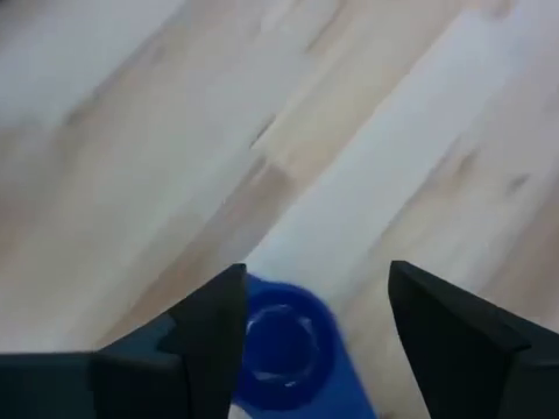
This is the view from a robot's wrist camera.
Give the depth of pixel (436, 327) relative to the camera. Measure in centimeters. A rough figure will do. 8 centimeters
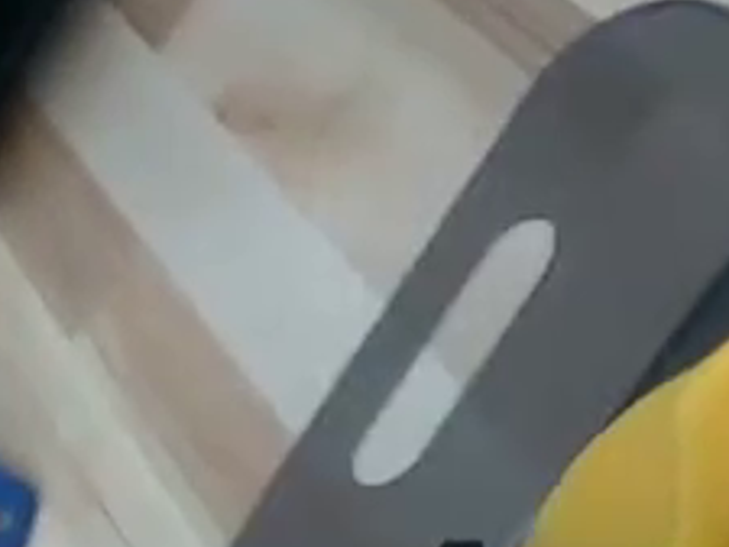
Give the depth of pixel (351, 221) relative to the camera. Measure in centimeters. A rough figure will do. 29 centimeters
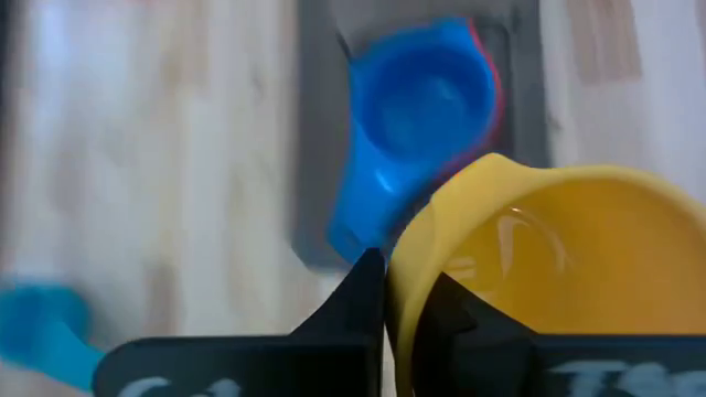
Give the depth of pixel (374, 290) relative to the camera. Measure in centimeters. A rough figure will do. 8 centimeters
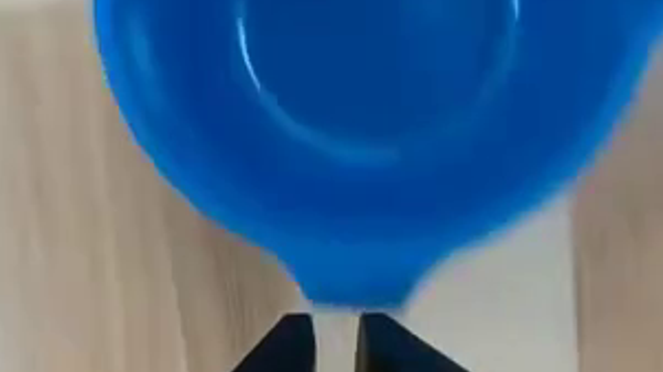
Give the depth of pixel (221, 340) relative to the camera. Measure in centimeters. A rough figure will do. 16 centimeters
